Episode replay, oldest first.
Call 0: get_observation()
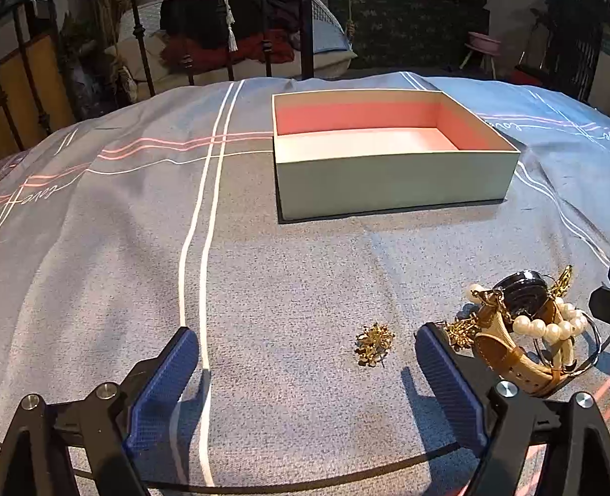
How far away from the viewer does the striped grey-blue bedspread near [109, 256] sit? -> About 190mm
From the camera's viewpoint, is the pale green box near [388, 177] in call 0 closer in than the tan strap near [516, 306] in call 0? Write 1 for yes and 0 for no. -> 0
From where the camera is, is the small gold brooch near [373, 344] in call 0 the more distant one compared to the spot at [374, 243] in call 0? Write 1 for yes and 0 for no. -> 0
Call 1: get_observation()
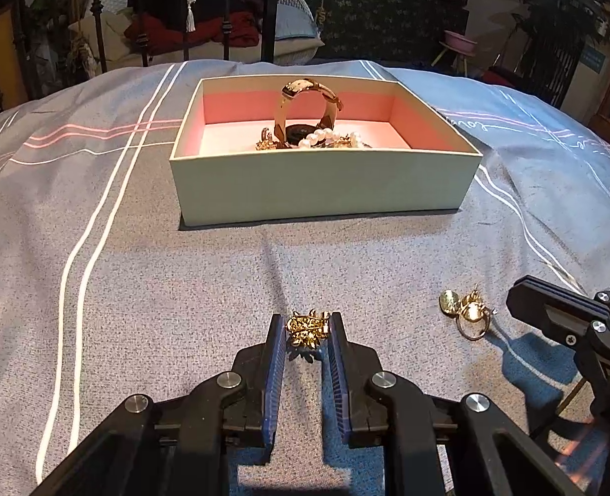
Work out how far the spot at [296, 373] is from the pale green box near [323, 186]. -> About 106mm
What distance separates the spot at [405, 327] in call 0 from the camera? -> About 151mm
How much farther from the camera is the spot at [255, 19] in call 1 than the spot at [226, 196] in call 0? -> 878mm
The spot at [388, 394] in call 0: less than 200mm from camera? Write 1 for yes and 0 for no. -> 1
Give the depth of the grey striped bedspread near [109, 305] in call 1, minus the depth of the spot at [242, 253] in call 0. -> -66mm
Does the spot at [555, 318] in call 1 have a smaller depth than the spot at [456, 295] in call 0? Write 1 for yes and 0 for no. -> 1
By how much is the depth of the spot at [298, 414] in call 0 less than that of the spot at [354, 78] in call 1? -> 151mm
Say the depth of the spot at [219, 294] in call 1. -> About 146mm
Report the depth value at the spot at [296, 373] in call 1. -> About 121mm
